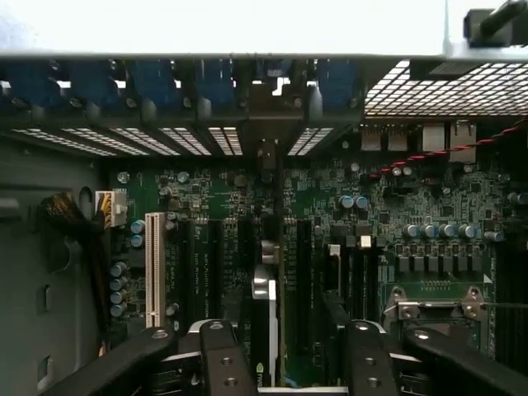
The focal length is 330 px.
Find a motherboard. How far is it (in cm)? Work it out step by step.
Position in the image: (400, 239)
Endpoints: (112, 266), (495, 263)
Span in the image = √((495 - 112)² + (266 - 263)²) = 383 px
Physical span ≈ 27.0 cm
Distance = focal length × physical span / span in the image = 330 × 27.0 / 383 = 23.3 cm
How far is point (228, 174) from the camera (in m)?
0.228
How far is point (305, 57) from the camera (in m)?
0.080
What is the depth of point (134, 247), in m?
0.222
